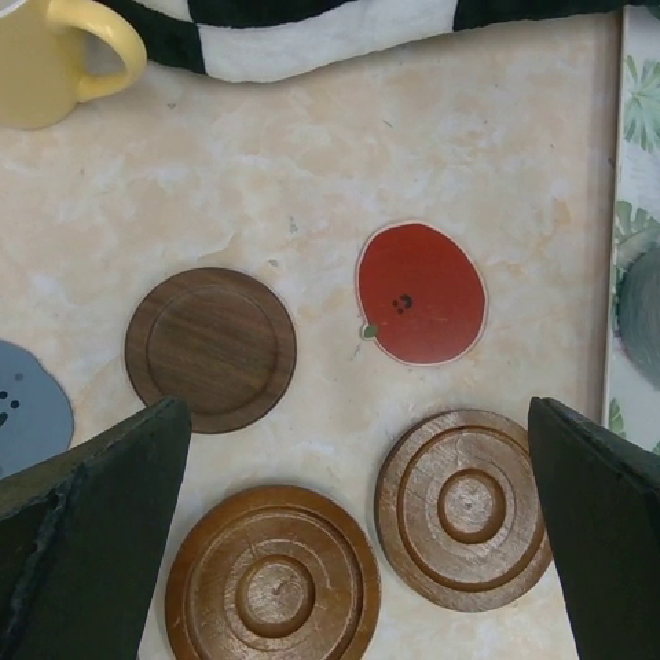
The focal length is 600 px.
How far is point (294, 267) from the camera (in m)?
0.34
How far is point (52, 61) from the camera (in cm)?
27.1
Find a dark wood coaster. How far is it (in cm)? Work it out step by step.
Position in the image: (457, 508)
Opposite edges: (438, 416), (478, 611)
Apparent size = sqrt((478 - 438)^2 + (611 - 416)^2) = 199 px
Actual size: about 10.8 cm
Distance from the camera = focal length * actual size / apparent size = 600 * 10.8 / 199 = 32.6 cm
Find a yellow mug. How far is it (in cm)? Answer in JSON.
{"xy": [0, 48], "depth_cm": 24.4}
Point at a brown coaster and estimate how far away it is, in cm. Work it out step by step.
Position in the image: (211, 349)
Opposite edges: (138, 306), (286, 389)
Apparent size = sqrt((286 - 138)^2 + (389 - 306)^2) = 170 px
Actual size: about 9.0 cm
Distance from the camera = focal length * actual size / apparent size = 600 * 9.0 / 170 = 31.8 cm
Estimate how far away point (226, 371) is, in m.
0.32
